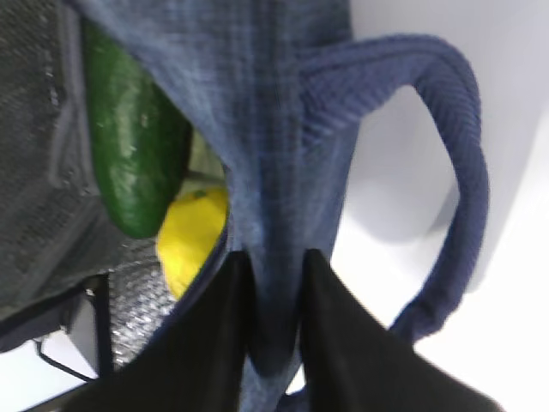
Order the spot at (388, 139) and the spot at (525, 33) by distance to the camera: which is closest? Tell me briefly. That would be the spot at (525, 33).
I need to know which of the spot at (226, 344) and the spot at (291, 331) is farther from the camera. Tell me briefly. The spot at (291, 331) is farther.
Distance from camera to the spot at (522, 257): does it exceed 300 mm? no
From this vantage point, how far off is the spot at (316, 379), in mm? Tell me briefly. Around 83 mm.
Quick one: depth of the spot at (246, 258), in mm? Tell me briefly. Its depth is about 108 mm.
What is the direct line distance between the spot at (316, 379) and the spot at (246, 258), in mm? Tell me briefly. ~35 mm
